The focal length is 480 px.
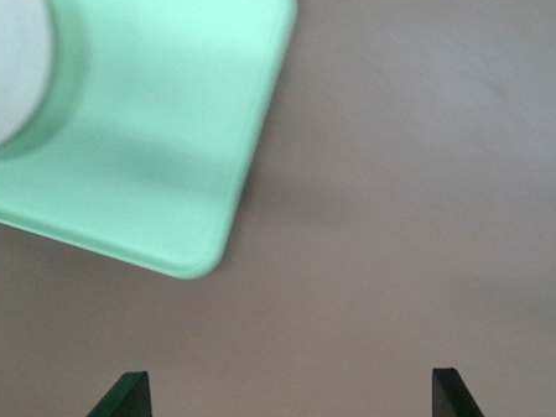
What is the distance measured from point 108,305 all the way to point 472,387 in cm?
33.5

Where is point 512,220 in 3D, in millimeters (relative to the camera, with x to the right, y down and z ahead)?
(193, 10, 378)

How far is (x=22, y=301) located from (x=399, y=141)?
0.356 meters

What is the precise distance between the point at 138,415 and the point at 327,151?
0.890 feet

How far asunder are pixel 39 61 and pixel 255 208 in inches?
7.88

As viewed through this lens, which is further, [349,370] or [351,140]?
[349,370]

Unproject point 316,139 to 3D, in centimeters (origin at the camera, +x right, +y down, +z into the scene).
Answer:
(3.1, -5.5, 37.9)

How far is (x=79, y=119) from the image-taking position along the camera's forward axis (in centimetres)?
39.4

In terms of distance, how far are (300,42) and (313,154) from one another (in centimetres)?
8.6

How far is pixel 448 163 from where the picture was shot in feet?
1.219

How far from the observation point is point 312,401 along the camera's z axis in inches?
17.41

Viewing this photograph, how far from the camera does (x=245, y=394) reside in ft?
1.468

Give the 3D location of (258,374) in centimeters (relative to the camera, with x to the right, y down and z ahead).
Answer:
(-1.7, 15.1, 44.1)

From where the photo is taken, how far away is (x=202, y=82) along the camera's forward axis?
375 millimetres

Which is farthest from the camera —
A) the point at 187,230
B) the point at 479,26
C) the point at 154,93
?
the point at 187,230

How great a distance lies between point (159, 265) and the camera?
1.382ft

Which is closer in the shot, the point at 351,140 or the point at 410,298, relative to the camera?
the point at 351,140

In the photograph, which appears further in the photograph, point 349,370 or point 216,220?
point 349,370

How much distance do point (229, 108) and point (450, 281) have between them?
0.232 m

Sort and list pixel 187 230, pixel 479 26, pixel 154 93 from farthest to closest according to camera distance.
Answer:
pixel 187 230, pixel 154 93, pixel 479 26

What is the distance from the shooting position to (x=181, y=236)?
16.20 inches

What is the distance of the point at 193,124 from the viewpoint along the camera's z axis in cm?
38.4

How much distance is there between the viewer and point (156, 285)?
0.427 m
